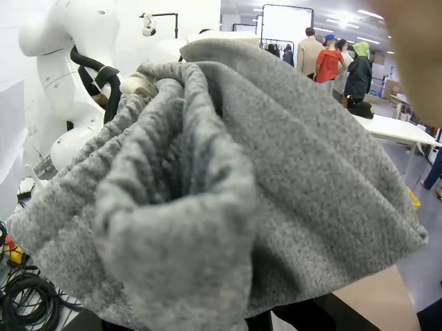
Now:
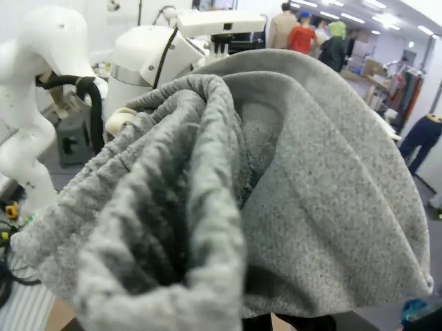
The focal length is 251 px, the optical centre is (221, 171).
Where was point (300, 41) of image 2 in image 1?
[329, 64]
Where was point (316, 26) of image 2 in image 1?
[341, 48]
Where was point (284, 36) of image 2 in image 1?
[312, 61]
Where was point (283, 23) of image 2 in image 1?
[309, 48]
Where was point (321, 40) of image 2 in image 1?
[347, 62]
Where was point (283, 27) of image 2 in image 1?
[310, 51]
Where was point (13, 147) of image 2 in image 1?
[75, 135]
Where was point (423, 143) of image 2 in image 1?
out of view
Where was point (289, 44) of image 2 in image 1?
[317, 68]
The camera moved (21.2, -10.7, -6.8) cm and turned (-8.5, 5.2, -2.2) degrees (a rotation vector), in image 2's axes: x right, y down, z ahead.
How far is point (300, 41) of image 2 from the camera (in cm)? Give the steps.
Same point in image 1: (329, 64)
Lens distortion: too large to triangulate
Estimated depth: about 320.8 cm
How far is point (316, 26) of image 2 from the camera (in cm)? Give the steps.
Same point in image 1: (341, 48)
Lens distortion: too large to triangulate
Estimated depth: about 338.7 cm
